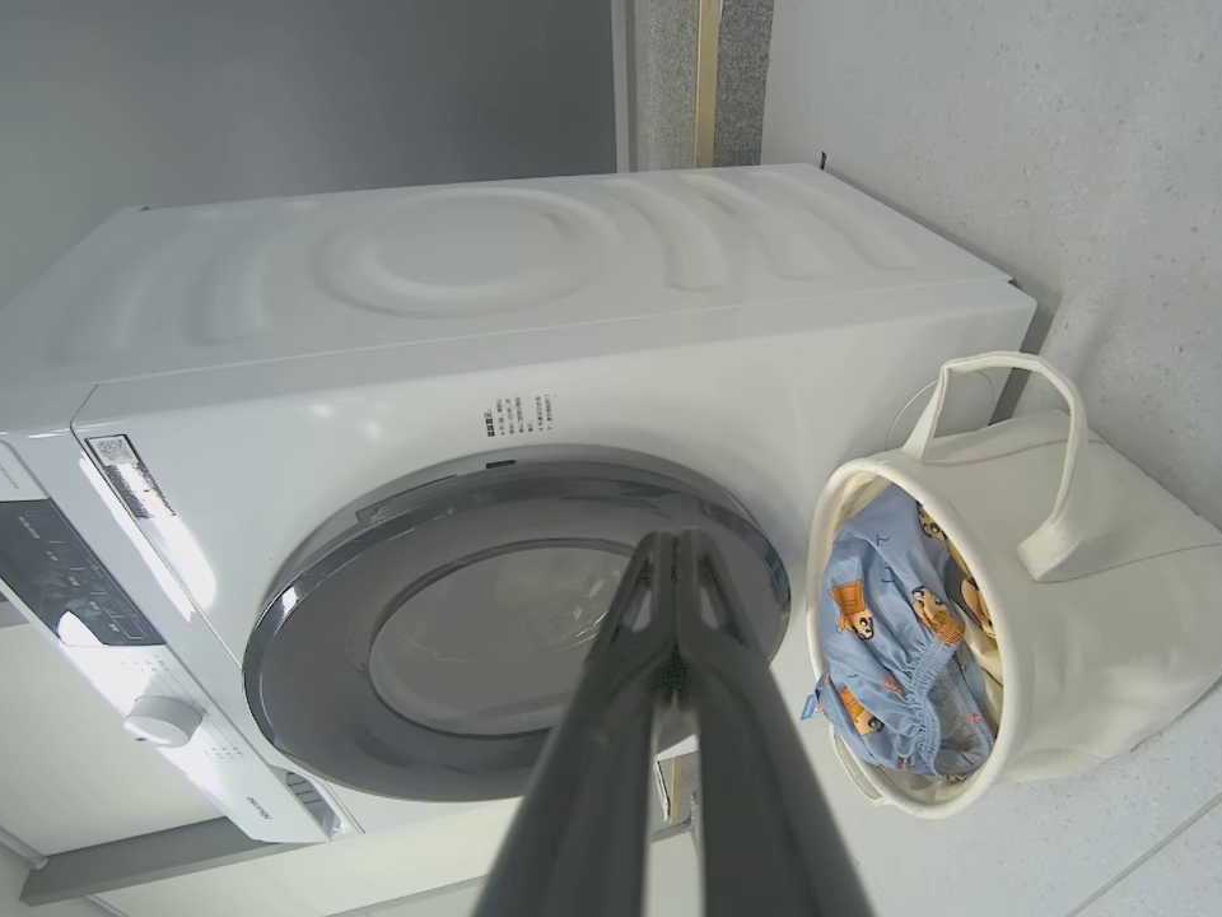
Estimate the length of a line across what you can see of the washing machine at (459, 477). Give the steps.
Actual size ≈ 65.1 cm
Edges: (437, 188), (485, 802)
Apparent size = √((485 - 437)² + (802 - 188)²) = 616 px
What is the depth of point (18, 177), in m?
0.917
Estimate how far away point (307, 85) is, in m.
1.011
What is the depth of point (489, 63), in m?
1.076
